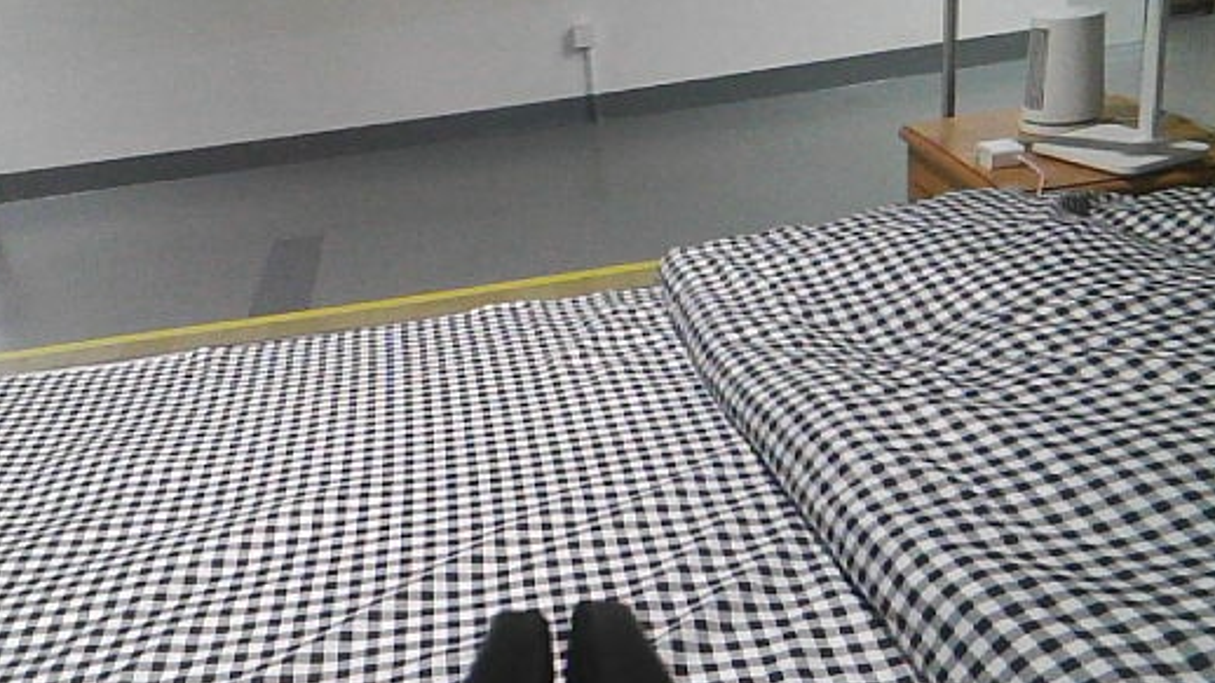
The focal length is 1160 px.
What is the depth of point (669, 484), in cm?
105.3
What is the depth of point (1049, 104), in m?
1.92
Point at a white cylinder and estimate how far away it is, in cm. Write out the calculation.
Position in the image: (1063, 92)
Endpoints: (1062, 10), (1062, 127)
Apparent size = 127 - 10 = 117 px
Physical size: about 18.4 cm
Distance from the camera = focal length * physical size / apparent size = 1160 * 18.4 / 117 = 182.4 cm
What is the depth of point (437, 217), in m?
3.77
